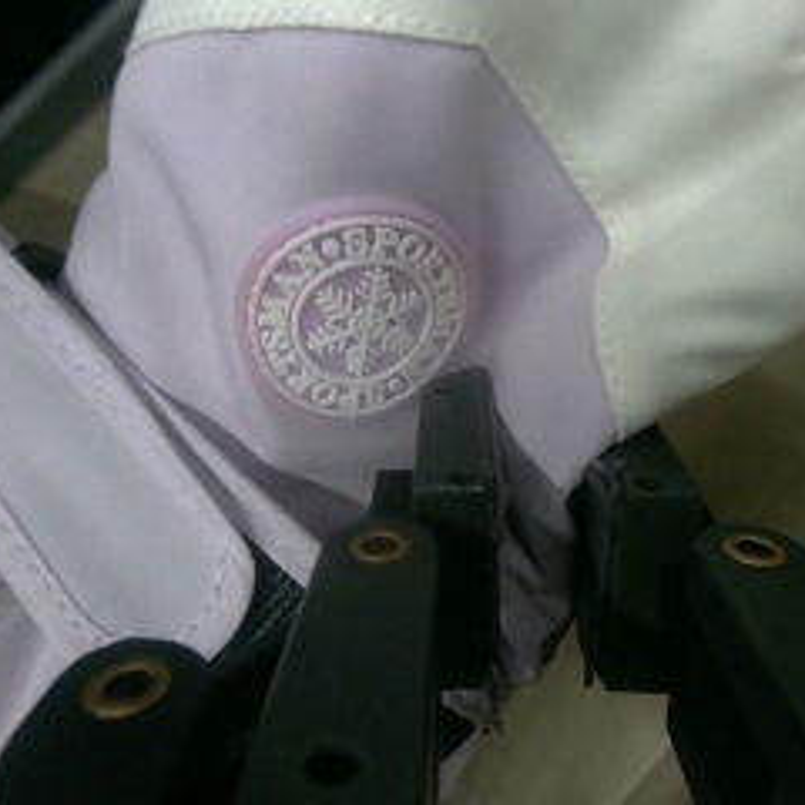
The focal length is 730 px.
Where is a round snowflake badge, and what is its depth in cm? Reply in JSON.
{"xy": [357, 303], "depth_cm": 8.8}
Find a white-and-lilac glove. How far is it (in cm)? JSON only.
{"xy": [555, 192], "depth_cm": 8.8}
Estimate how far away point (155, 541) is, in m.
0.08
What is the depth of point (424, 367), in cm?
9.5
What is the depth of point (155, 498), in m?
0.09
